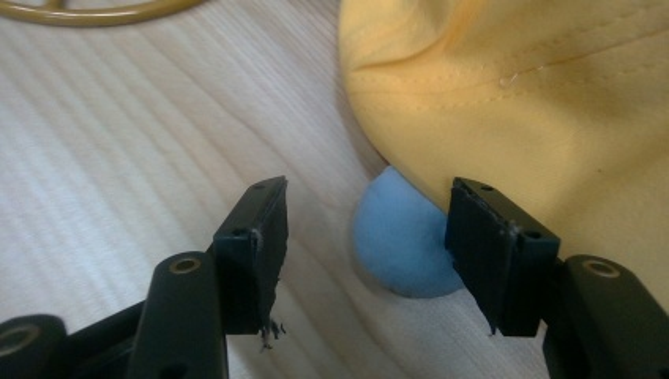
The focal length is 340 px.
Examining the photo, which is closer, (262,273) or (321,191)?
(262,273)

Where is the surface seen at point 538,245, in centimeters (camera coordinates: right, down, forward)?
(4.0, 1.1, 6.6)

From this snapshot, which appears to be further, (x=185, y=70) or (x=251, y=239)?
(x=185, y=70)

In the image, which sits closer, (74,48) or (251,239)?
(251,239)

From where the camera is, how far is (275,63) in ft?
0.44

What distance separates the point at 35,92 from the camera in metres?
0.12

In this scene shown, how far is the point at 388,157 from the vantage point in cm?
10.7

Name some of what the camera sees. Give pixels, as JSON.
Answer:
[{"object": "yellow cap", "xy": [529, 101]}]

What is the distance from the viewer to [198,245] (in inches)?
4.35

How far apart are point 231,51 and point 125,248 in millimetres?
80

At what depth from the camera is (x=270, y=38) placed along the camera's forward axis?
0.446 feet

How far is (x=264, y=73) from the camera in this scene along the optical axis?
13.1 cm

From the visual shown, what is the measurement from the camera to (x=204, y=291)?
0.194 feet

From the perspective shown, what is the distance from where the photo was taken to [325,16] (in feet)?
0.47

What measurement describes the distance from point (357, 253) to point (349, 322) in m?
0.02

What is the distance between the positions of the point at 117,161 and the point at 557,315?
12.9 cm

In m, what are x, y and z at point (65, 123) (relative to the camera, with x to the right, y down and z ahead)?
(-0.091, -0.022, 0.115)

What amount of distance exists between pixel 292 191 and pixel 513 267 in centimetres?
7.4
